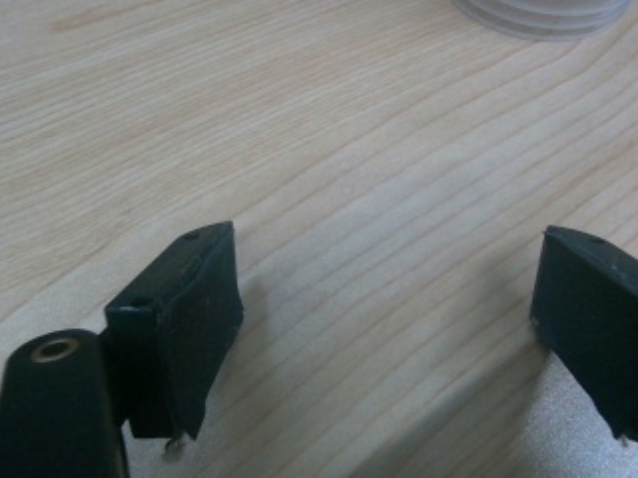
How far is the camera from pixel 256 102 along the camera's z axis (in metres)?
0.133

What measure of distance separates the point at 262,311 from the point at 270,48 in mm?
91

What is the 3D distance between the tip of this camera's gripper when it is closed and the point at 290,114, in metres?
0.055

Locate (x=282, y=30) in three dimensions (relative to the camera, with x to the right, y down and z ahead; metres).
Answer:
(-0.012, -0.071, 0.149)

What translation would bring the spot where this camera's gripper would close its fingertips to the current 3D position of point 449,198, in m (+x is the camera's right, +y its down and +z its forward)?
(0.018, -0.019, 0.001)

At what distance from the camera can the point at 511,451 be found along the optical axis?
8.5 cm

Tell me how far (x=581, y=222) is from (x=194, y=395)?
10.1cm

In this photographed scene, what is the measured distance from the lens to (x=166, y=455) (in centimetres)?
8.9

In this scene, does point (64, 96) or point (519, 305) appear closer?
point (519, 305)

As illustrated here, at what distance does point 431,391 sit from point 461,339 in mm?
14

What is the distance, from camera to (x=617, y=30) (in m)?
0.143

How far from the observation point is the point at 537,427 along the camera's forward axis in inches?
3.42

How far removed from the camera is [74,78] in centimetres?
14.2

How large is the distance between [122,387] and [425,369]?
0.199ft

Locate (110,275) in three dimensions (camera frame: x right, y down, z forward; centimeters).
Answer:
(-5.0, 0.9, 10.8)

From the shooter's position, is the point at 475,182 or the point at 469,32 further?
the point at 469,32

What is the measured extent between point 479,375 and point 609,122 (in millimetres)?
89

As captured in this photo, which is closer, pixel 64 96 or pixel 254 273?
pixel 254 273

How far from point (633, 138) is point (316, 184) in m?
0.094

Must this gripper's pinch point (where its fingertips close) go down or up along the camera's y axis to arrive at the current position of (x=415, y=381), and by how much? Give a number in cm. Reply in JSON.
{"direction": "down", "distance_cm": 2.3}

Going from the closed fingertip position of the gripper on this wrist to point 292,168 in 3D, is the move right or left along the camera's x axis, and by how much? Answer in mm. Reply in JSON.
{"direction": "left", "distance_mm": 24}

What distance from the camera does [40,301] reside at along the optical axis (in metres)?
0.106

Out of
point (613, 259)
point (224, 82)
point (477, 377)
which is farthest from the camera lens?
point (224, 82)

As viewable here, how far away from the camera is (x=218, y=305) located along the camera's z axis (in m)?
0.080

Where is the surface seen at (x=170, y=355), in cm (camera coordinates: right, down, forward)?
(-2.1, 1.6, 6.2)

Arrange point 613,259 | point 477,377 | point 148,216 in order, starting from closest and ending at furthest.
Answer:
point 613,259 < point 477,377 < point 148,216

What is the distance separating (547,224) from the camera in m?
0.109
